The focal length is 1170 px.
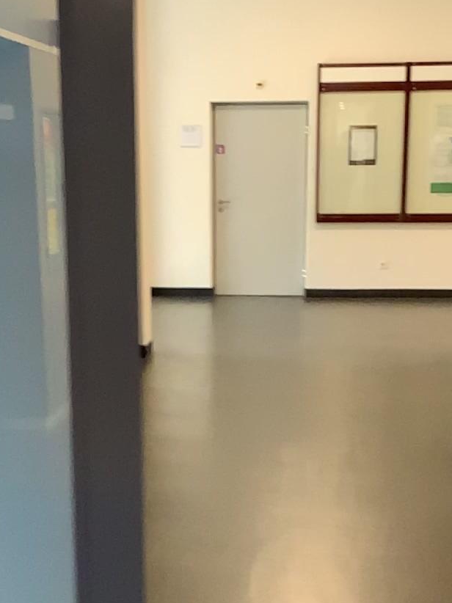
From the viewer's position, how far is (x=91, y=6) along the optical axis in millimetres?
1378

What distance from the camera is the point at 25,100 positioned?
56.1 inches

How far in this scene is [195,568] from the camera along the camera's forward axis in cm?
430

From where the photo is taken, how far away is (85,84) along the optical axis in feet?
4.51

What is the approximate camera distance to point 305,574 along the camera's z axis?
4269 mm

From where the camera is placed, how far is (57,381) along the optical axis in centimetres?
143

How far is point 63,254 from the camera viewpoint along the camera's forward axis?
139 centimetres
